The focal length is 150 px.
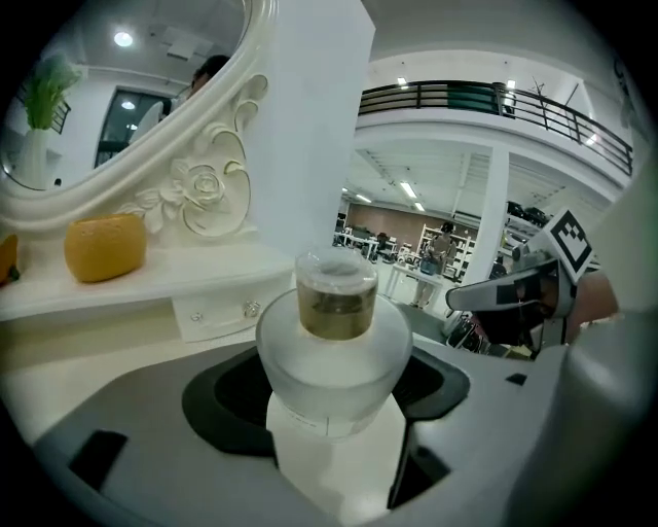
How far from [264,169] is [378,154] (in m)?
3.49

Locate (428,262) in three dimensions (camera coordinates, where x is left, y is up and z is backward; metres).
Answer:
(-1.467, 0.012, -2.092)

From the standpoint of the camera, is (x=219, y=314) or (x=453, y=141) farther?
(x=453, y=141)

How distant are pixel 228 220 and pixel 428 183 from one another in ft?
15.15

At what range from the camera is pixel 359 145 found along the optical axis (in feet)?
7.61

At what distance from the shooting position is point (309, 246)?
0.47 metres

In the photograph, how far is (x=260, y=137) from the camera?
24.8 cm

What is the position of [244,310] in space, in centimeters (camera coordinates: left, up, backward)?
(10.4, -5.7, -17.1)

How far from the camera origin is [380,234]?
4.60 m

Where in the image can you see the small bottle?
(331, 350)

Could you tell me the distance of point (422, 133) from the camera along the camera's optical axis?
1.58 metres

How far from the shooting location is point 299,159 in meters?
0.34

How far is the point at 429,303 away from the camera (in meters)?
2.21

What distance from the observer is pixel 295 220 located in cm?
39.8

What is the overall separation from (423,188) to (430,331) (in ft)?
12.55

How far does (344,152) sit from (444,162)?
9.627 ft

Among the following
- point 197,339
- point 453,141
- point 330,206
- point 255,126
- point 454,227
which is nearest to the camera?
point 197,339

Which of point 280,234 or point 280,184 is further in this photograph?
point 280,234
